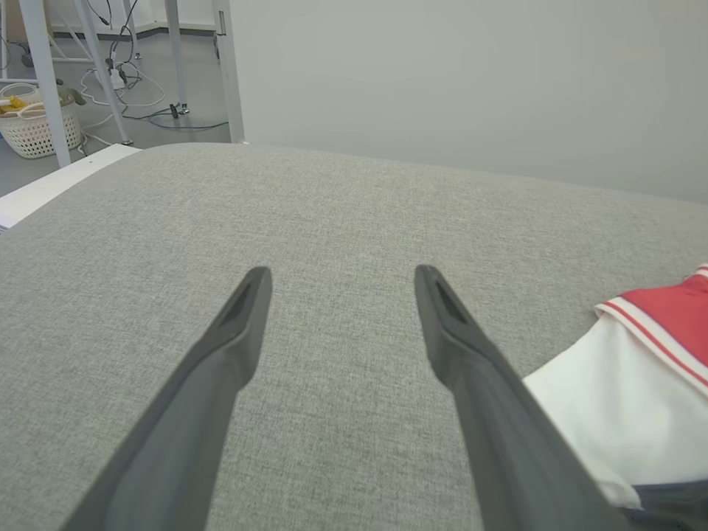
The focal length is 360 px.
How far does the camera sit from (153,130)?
1.282 meters

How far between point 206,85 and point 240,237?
73.04 inches

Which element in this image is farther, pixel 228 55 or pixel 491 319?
pixel 228 55

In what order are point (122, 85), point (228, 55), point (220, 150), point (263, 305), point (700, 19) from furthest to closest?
1. point (122, 85)
2. point (228, 55)
3. point (700, 19)
4. point (220, 150)
5. point (263, 305)

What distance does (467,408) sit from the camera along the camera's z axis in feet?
0.239

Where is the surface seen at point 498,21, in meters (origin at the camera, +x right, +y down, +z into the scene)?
(0.191, -0.324, 0.472)

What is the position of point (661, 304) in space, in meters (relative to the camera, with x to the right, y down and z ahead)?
(0.177, 0.022, 0.214)

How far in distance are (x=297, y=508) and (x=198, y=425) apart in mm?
102

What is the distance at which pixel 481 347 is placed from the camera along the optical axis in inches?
3.04

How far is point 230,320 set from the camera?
8.2cm

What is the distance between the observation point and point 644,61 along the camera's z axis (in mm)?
471

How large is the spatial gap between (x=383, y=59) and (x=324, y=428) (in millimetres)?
533

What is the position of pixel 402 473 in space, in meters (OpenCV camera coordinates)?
(0.020, 0.086, 0.151)

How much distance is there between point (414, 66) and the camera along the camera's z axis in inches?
20.76

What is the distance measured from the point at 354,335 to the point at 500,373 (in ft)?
0.428

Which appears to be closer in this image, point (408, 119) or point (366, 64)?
point (366, 64)

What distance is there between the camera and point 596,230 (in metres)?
0.293

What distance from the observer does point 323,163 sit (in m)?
0.366

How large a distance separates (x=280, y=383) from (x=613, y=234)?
0.277 meters

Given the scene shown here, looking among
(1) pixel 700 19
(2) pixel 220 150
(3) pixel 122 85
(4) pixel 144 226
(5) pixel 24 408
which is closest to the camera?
(5) pixel 24 408

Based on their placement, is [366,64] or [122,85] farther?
[122,85]

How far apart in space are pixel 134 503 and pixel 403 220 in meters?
0.254

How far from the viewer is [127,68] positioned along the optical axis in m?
1.840
